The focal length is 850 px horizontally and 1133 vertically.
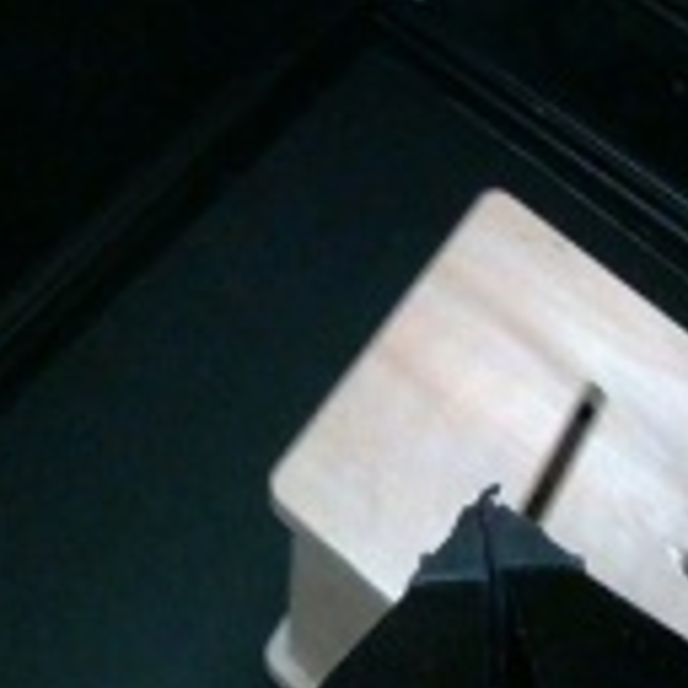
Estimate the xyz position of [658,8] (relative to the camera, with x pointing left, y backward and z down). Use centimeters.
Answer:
(-23.3, -61.4, -18.8)

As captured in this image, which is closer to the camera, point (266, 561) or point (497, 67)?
point (266, 561)

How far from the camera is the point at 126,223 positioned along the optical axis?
1.445ft

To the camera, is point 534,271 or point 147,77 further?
point 147,77

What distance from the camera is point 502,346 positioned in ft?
0.996

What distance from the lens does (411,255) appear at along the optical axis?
0.472 m

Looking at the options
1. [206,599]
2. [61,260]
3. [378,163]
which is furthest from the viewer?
[378,163]

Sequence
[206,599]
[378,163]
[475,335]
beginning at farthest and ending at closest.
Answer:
[378,163], [206,599], [475,335]

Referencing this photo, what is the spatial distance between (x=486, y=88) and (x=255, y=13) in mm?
149

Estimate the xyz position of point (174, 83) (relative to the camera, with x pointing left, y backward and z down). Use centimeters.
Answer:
(8.5, -45.4, -10.0)

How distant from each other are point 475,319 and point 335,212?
0.186 m

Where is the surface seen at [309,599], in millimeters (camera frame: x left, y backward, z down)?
(12, -301, 69)

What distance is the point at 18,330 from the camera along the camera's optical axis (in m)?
0.406

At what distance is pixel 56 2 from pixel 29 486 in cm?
15.4

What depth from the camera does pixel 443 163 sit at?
51.1cm

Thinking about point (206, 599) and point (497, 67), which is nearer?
point (206, 599)

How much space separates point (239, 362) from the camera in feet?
1.388

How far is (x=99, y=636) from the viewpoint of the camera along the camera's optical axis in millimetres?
350

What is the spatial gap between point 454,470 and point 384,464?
0.023m

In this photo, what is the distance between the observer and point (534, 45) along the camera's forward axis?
1.888 feet

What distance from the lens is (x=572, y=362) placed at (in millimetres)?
303

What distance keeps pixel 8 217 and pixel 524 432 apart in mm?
246

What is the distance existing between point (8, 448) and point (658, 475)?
0.905 ft
